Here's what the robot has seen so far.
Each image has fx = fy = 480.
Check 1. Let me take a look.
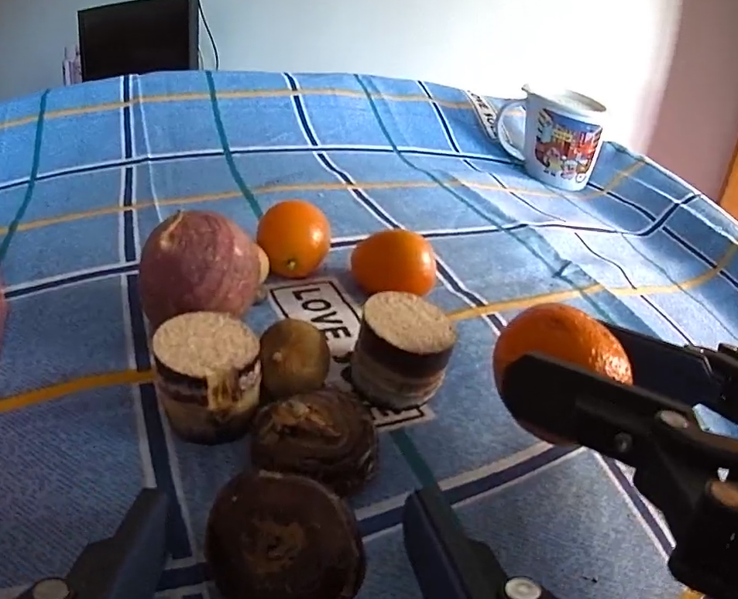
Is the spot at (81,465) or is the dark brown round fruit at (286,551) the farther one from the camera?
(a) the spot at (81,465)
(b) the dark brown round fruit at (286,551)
(a)
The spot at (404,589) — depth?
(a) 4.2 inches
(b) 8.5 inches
(a)
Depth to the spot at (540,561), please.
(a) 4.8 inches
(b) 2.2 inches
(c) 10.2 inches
(a)
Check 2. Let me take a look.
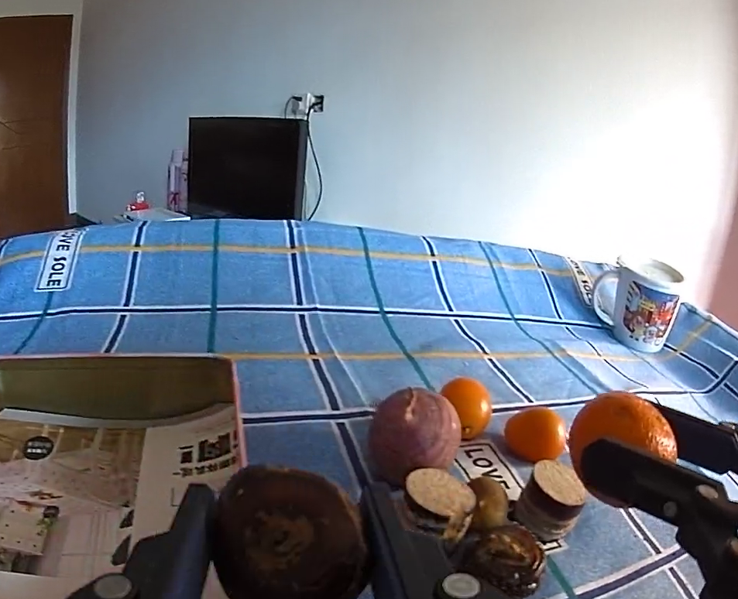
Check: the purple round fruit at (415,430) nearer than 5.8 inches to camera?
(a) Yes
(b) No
(b)
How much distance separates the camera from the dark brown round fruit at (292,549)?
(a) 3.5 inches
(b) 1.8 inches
(a)
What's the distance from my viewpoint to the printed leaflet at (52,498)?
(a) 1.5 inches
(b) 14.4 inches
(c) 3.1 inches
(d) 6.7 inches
(d)
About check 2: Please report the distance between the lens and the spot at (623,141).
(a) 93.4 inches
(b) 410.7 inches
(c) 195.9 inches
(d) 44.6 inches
(d)
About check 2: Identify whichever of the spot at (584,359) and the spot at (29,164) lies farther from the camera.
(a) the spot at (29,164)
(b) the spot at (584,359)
(a)
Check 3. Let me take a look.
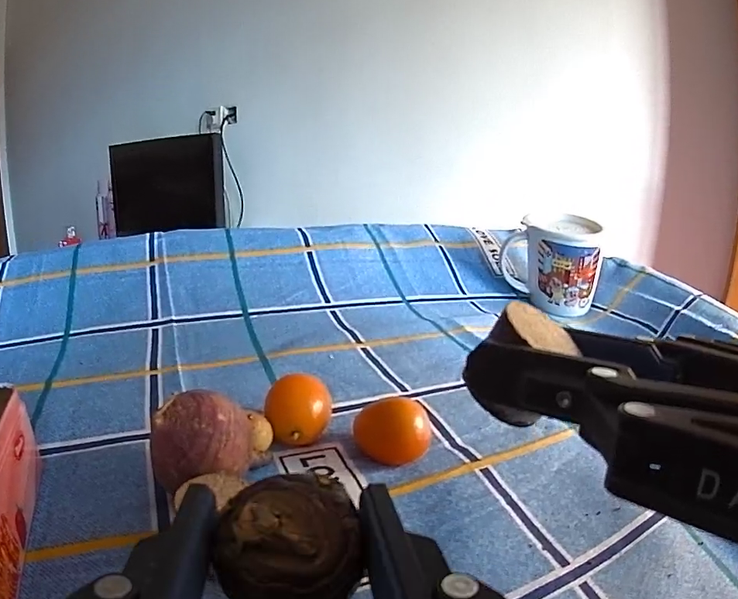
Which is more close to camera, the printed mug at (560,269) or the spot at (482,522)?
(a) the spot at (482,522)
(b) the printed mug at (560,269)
(a)
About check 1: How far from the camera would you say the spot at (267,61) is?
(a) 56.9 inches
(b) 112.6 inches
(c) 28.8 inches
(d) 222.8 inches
(a)
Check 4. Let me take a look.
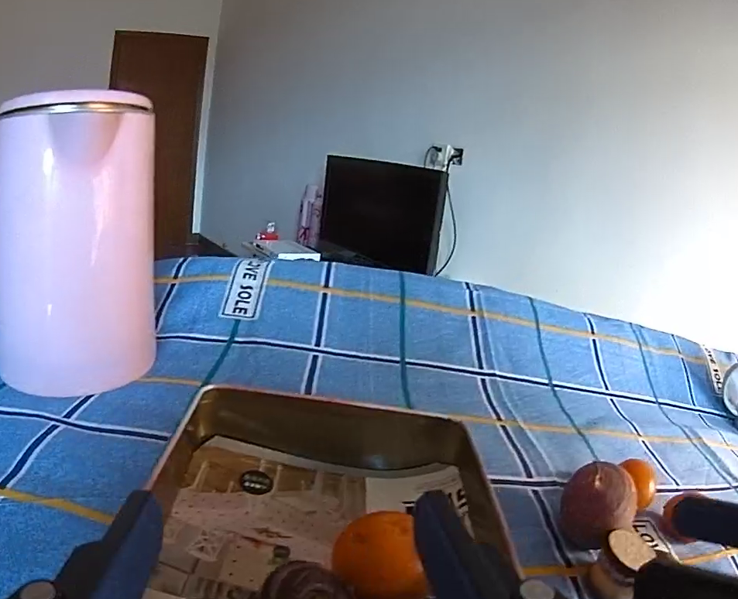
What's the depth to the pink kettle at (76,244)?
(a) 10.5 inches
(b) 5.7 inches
(a)
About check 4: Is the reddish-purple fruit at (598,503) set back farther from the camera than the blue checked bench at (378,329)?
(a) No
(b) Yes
(a)
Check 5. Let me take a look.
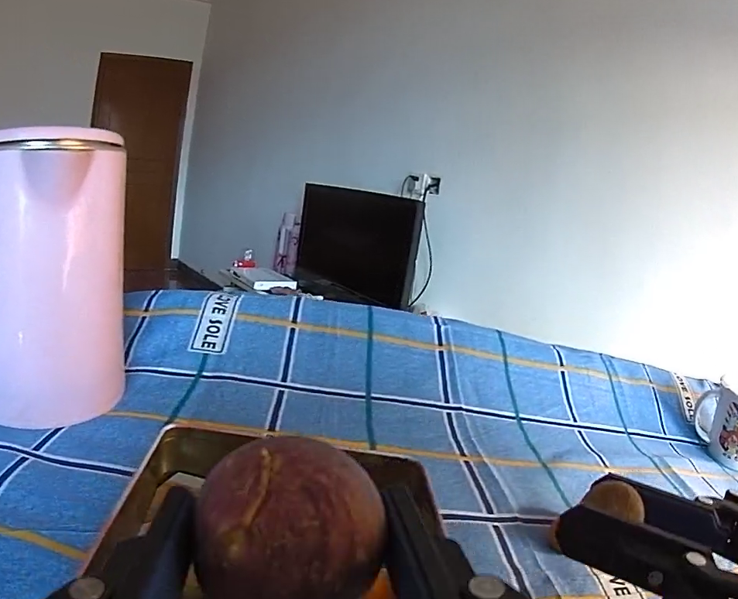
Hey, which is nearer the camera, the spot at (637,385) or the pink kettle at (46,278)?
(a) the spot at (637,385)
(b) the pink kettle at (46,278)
(b)
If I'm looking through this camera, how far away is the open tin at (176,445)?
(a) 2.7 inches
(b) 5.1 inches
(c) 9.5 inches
(c)
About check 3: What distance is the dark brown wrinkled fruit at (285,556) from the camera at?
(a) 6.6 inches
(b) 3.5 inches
(b)
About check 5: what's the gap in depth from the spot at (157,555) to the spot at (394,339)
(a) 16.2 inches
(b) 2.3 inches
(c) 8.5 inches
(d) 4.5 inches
(a)
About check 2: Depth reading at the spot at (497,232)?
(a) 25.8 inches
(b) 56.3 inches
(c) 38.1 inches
(b)
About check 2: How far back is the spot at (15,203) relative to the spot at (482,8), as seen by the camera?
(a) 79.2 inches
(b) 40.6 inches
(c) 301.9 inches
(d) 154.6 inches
(a)
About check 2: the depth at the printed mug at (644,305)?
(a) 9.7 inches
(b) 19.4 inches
(b)
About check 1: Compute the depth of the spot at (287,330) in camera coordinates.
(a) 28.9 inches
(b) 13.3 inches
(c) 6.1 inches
(c)
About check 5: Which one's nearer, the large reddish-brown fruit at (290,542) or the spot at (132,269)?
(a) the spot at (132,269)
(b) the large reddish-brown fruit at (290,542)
(b)
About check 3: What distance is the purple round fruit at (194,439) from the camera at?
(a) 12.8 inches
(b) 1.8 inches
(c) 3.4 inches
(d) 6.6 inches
(d)
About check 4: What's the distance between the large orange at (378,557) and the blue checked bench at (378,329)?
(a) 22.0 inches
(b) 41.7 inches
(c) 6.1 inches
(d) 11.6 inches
(d)
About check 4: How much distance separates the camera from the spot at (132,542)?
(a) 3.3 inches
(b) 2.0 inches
(a)
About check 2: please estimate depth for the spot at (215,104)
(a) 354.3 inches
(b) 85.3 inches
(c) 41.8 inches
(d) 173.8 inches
(b)
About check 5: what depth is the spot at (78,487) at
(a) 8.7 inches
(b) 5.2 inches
(a)
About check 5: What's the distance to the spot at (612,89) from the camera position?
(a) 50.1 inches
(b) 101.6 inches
(a)
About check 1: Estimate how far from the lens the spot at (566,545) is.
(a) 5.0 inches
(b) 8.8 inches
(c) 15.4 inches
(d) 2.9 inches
(a)
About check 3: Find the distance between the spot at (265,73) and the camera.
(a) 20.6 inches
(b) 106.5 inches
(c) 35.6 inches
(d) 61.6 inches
(d)
